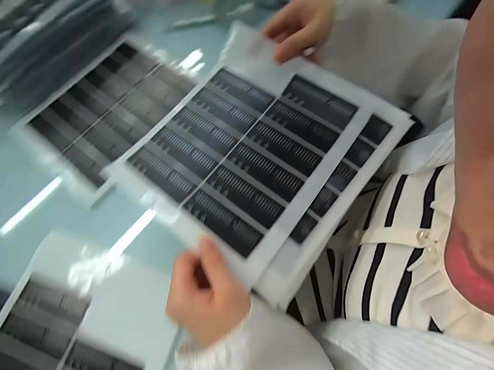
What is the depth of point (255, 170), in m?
0.29
